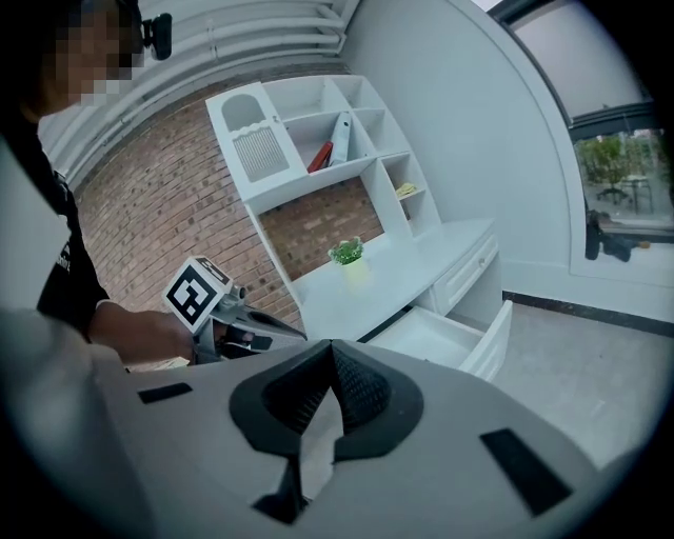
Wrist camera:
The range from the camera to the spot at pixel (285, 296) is 37.8 in.
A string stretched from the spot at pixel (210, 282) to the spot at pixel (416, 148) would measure 58.3 in.
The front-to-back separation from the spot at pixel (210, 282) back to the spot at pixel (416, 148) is 33.3 in.
